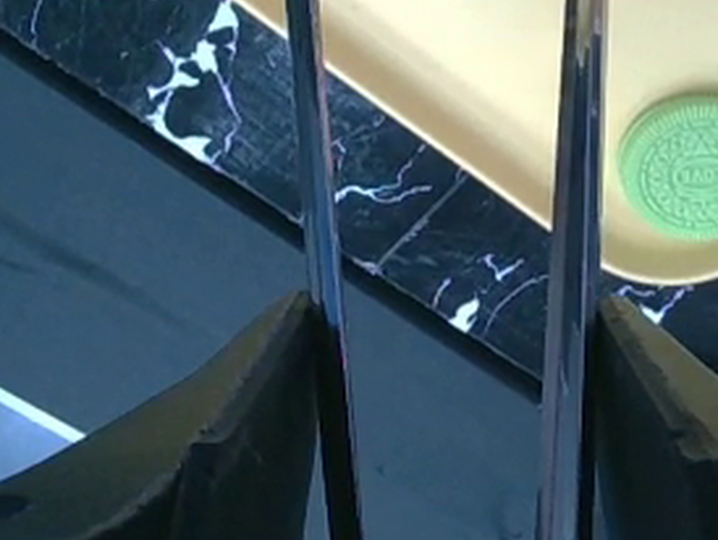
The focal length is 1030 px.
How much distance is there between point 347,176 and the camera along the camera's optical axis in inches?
12.09

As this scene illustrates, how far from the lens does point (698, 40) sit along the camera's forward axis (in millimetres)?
261

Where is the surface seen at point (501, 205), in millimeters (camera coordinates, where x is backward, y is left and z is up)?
(-305, -43, 19)

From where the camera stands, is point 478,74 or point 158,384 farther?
point 158,384

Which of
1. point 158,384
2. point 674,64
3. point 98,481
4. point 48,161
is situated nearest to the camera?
point 98,481

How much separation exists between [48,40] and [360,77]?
0.298 feet

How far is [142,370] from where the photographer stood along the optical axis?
0.364 m

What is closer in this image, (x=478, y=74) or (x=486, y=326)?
(x=478, y=74)

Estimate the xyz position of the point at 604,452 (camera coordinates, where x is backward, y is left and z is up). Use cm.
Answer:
(-13.1, -3.1, -2.3)

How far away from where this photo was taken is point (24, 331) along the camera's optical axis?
0.360 m

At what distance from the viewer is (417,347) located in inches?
13.46

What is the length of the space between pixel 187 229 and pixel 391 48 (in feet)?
0.303

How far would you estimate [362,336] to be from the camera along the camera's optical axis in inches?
13.48

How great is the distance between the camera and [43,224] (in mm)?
331

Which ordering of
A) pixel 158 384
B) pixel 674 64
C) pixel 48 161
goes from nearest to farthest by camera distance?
pixel 674 64, pixel 48 161, pixel 158 384

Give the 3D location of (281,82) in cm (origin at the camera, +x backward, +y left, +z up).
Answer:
(-29.1, 2.2, 5.3)

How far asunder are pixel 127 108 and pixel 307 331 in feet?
0.605

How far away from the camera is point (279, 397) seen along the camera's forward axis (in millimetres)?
118

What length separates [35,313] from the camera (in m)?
0.355

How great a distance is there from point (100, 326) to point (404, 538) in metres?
0.140

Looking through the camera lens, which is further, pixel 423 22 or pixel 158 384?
pixel 158 384

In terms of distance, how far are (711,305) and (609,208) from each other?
5.3 cm

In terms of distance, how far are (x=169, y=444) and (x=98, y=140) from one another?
0.231 m
